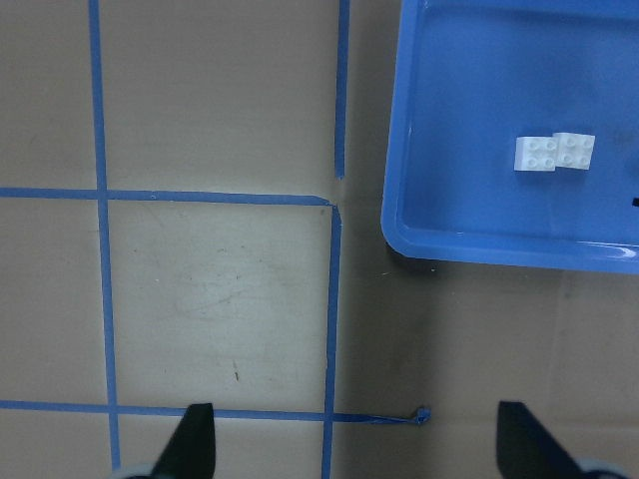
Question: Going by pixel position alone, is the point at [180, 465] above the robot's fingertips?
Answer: no

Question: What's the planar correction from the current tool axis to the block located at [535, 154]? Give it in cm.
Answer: 19.0 to the right, 11.0 up

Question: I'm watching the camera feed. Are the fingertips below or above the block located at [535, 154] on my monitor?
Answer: below

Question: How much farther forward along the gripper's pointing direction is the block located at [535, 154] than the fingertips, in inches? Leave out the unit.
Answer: 11.4

